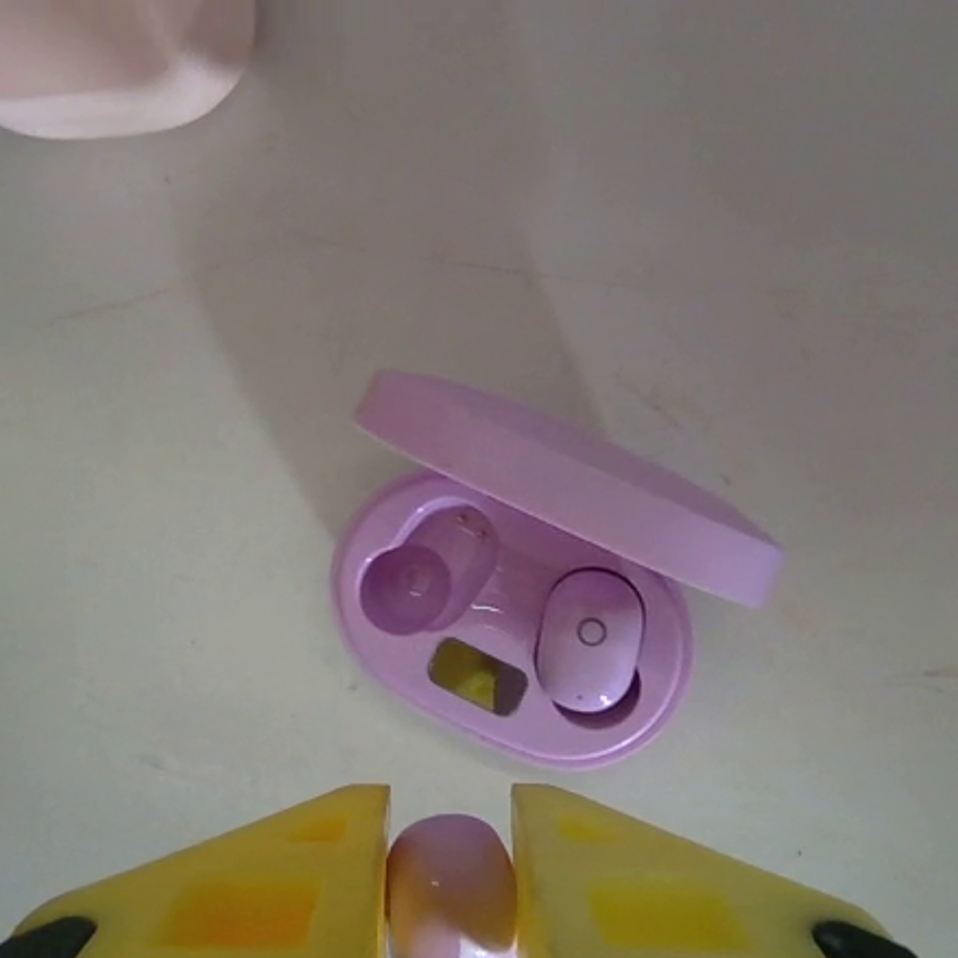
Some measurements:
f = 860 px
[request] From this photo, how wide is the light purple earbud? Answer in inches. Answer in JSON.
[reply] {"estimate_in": 0.6}
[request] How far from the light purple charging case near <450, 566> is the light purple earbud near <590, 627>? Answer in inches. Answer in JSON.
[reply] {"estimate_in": 1.0}
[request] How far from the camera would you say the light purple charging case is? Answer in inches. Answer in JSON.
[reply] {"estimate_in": 5.5}
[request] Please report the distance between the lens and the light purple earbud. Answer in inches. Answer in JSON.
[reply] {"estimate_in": 5.0}
